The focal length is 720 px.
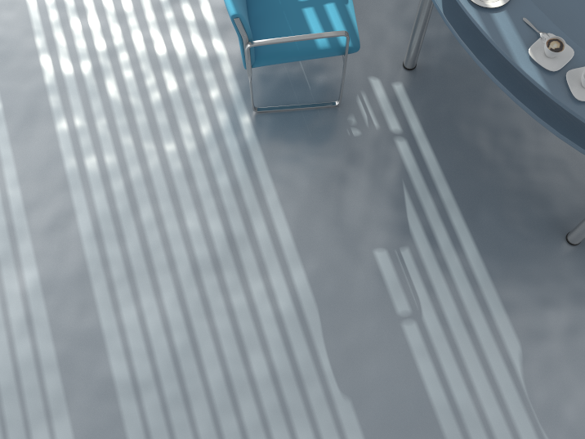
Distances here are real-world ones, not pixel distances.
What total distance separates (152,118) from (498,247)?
162 cm

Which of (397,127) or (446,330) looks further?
(397,127)

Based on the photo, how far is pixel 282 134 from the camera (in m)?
3.24

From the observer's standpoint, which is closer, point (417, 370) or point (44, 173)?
point (417, 370)

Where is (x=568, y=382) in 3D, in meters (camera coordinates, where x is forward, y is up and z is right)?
(2.86, -0.63, 1.07)

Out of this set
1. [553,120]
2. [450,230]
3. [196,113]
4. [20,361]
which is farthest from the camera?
[196,113]

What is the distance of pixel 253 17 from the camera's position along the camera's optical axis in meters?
3.01

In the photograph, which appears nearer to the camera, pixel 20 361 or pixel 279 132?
pixel 20 361

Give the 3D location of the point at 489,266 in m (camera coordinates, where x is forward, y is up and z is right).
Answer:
(3.03, -0.19, 0.81)

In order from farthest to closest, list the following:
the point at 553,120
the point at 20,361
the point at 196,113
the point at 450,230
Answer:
the point at 196,113 > the point at 450,230 > the point at 20,361 > the point at 553,120

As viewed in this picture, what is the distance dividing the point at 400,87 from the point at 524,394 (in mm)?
1426

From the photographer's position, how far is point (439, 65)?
337 centimetres

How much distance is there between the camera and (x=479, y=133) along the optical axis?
325 cm

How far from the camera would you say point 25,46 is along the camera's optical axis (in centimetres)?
341

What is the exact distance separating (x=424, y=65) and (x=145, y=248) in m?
1.52

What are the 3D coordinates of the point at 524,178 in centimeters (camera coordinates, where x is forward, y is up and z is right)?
(317, 18, 99)

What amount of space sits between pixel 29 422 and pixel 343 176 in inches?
64.4

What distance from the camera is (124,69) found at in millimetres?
3365

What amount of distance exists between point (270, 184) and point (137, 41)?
3.21 feet

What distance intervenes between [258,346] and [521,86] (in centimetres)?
138

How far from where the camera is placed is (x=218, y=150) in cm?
321

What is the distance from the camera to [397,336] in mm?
2921

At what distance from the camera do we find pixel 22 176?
3166mm
